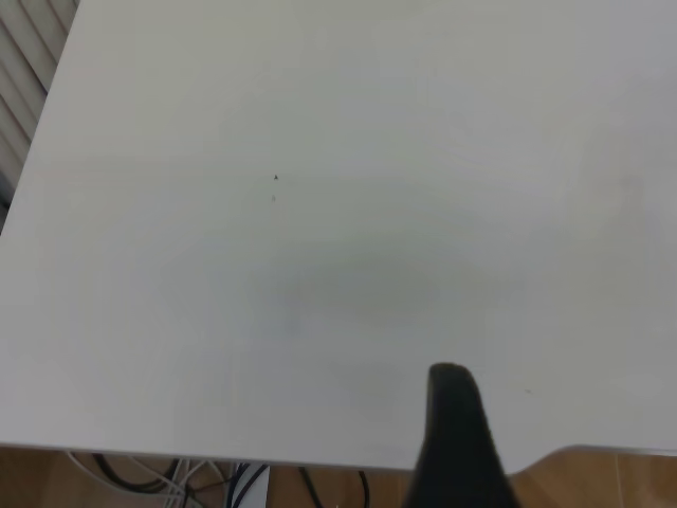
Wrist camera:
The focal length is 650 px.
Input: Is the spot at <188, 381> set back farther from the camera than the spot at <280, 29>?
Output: no
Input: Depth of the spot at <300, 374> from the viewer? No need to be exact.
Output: 0.49 m
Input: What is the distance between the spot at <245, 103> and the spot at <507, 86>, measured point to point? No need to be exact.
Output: 0.24 m
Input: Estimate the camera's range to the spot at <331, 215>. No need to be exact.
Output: 0.55 m
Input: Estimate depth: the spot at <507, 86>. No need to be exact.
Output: 0.61 m
